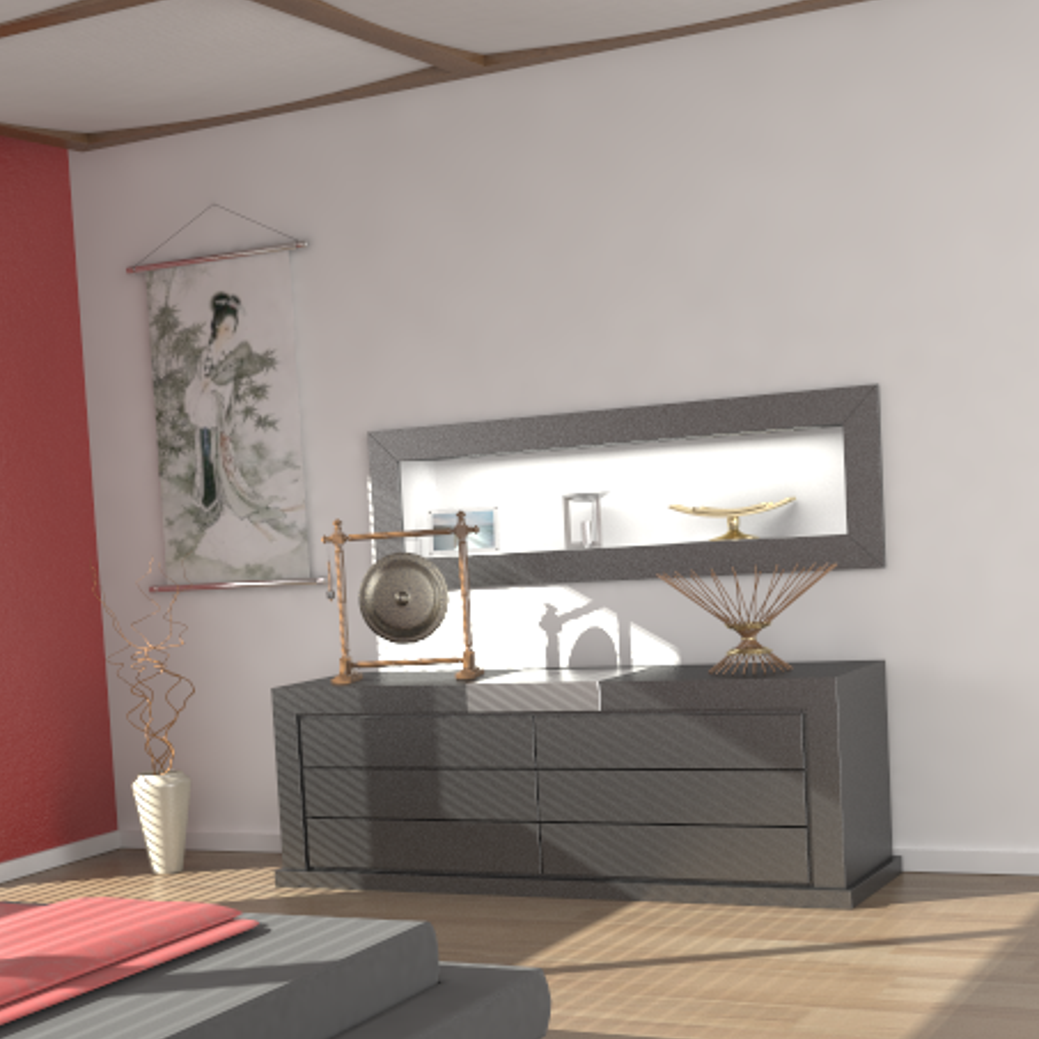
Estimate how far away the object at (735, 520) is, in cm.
604.2
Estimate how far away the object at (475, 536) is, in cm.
648.7
